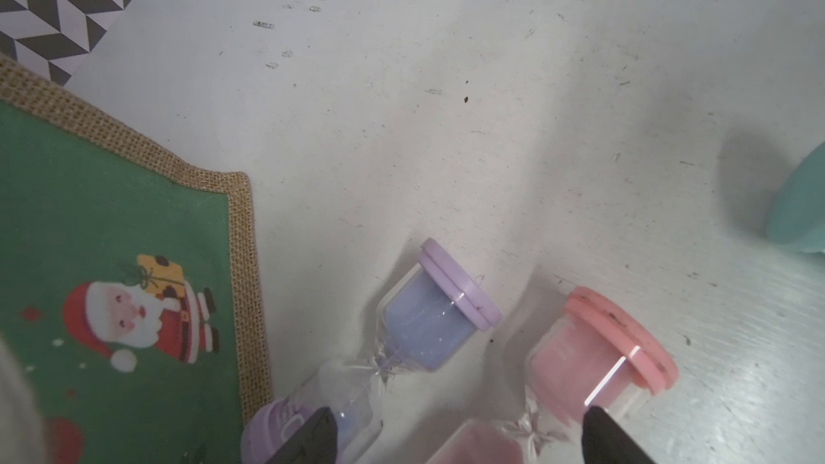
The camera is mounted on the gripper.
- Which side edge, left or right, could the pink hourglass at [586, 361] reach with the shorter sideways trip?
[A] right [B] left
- [A]
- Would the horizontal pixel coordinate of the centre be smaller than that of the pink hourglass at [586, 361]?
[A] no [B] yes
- [B]
